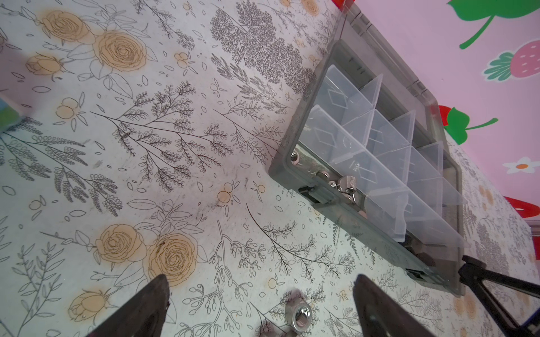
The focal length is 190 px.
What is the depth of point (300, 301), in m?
0.192
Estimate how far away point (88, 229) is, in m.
0.140
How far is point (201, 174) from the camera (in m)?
0.183
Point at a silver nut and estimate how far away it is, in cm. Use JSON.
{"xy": [299, 315], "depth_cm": 18.8}
